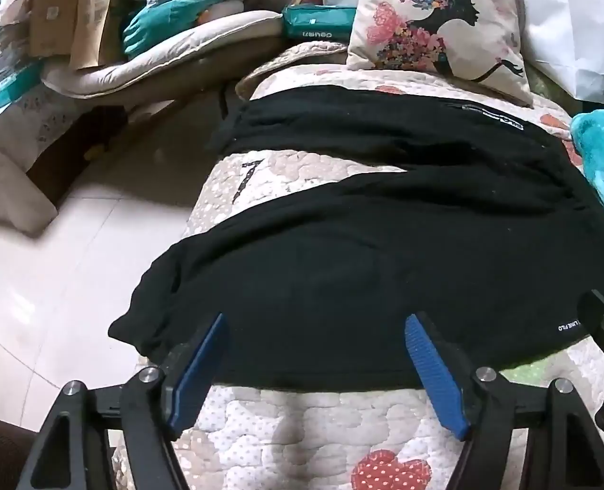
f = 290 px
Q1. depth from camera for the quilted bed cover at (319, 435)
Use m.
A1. Around 0.140m

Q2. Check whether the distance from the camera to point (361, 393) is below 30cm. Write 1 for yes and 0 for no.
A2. 1

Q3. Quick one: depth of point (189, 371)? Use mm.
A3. Around 76mm

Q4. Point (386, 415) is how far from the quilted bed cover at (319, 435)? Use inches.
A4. Around 1.6in

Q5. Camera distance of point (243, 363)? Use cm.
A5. Around 17.1cm

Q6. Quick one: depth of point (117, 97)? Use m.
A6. Around 0.519m

